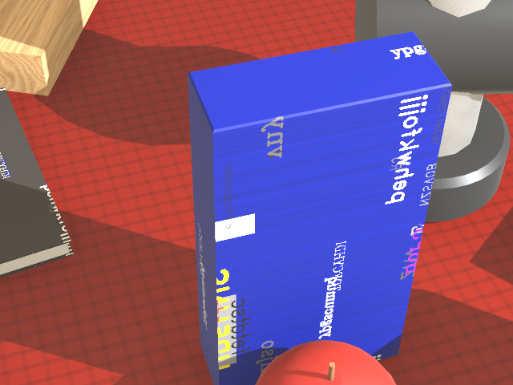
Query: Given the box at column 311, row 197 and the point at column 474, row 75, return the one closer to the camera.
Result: box at column 311, row 197
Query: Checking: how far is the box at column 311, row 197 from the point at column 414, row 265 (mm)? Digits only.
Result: 81
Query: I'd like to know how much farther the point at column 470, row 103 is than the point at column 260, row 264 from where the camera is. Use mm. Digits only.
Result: 120
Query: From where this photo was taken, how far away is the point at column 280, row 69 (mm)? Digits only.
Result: 371
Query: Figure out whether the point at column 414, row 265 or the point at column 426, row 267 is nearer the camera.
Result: point at column 414, row 265
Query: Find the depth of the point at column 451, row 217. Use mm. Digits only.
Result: 553
